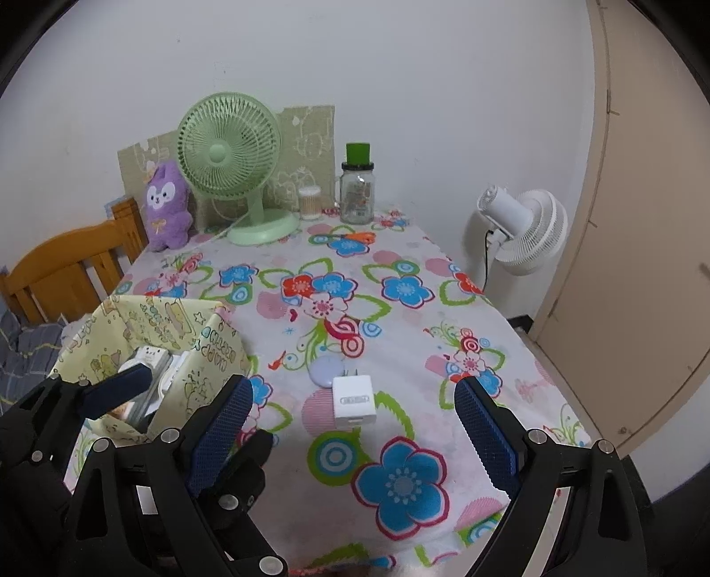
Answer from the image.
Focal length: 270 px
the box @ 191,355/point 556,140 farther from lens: point 556,140
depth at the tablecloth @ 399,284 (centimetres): 43
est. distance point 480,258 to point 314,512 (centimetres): 99
